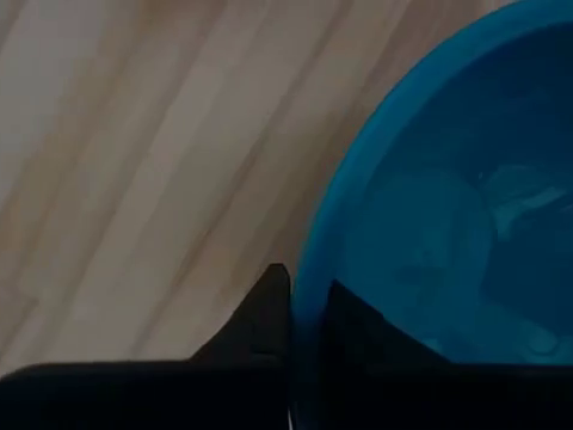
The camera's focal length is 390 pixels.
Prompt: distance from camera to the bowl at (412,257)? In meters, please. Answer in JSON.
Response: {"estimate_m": 0.118}

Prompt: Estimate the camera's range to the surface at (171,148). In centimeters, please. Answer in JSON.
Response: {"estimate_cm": 13.8}

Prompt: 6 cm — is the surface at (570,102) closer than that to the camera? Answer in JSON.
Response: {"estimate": false}

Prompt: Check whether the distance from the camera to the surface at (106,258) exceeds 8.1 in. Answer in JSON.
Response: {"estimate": false}

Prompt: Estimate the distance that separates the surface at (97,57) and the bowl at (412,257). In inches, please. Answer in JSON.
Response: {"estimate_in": 4.8}

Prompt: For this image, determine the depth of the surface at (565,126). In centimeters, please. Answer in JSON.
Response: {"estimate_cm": 11.8}

